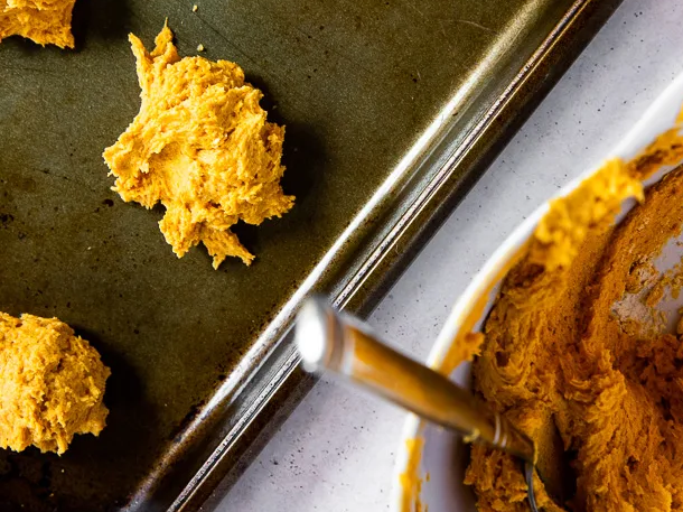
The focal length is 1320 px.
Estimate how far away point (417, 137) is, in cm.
33.3
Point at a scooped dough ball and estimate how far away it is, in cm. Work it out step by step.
Location: (197, 150)
Opposite edges: (158, 36), (245, 262)
Span in pixels = √((245 - 158)² + (262 - 36)²) = 242 px
Physical span ≈ 6.0 cm
Depth = focal length · physical span / span in pixels = 1320 · 6.0 / 242 = 32.7 cm
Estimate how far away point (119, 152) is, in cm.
32.6
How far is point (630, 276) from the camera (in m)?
0.30
